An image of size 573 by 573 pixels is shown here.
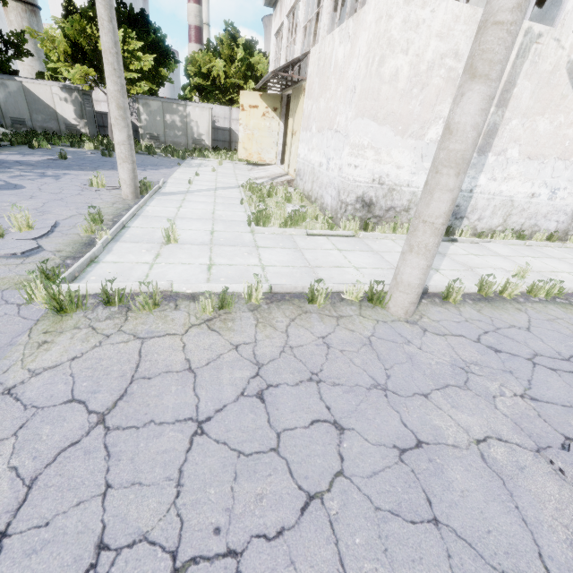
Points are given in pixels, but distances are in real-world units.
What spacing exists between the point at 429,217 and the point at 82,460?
4492 millimetres

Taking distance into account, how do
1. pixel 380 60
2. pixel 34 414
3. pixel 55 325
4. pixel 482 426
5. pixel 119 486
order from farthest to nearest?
pixel 380 60 → pixel 55 325 → pixel 482 426 → pixel 34 414 → pixel 119 486

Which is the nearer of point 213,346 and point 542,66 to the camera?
point 213,346

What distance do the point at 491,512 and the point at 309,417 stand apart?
1.54m

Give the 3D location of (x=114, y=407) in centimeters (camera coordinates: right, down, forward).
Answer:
(-157, 111, 262)

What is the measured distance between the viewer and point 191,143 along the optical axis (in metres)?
23.4

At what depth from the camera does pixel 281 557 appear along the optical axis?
1.83m

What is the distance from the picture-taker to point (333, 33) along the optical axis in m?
9.21

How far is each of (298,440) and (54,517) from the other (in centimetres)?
177

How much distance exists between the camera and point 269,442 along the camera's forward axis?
8.18 feet

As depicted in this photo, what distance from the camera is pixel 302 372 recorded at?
327 centimetres

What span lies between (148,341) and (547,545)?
3972mm

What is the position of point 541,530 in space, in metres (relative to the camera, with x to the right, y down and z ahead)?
(1.90, 1.82, 2.14)

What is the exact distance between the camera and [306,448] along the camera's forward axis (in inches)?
97.8

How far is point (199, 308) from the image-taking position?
13.6 feet

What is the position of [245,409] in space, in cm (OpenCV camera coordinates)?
(-39, 119, 276)

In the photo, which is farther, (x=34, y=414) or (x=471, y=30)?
(x=471, y=30)

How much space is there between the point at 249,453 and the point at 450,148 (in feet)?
13.2

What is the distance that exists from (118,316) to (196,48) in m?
93.7

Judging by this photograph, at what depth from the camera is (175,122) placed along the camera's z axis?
2248 cm

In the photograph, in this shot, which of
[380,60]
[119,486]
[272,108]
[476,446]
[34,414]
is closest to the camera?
[119,486]

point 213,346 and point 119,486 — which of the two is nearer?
point 119,486

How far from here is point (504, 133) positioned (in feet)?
26.8
